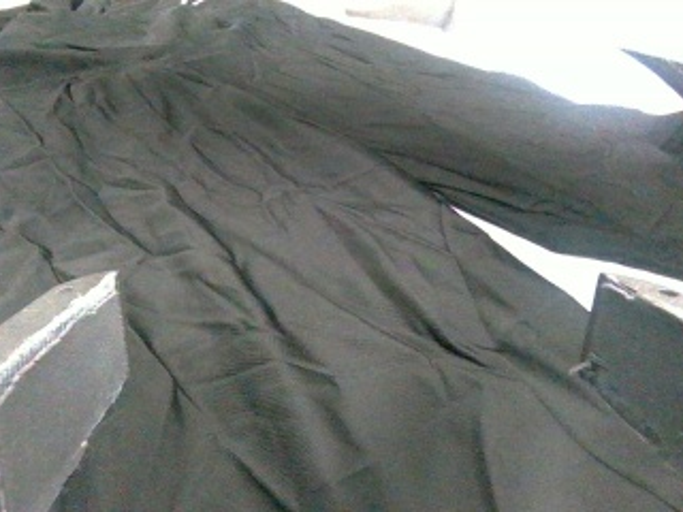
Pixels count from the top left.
(1) Which is the more faraway one, the surface at x=248, y=240 or the surface at x=639, y=252?
Solution: the surface at x=639, y=252
(2) Looking at this photo, what's the depth of the surface at x=39, y=276?
Solution: about 16.4 cm
(3) Taking 21 cm as the threshold, is the surface at x=60, y=39 beyond it from the camera? Yes or no?
Solution: yes
(4) Check: the surface at x=489, y=402 nearer than 30 cm to camera? Yes or no?
Solution: yes
(5) Identify the one closer to the camera: the surface at x=479, y=246 or the surface at x=579, y=105.
Solution: the surface at x=479, y=246
(6) What's the 3D distance the surface at x=579, y=105 to the surface at x=248, y=240?
Solution: about 29.8 cm
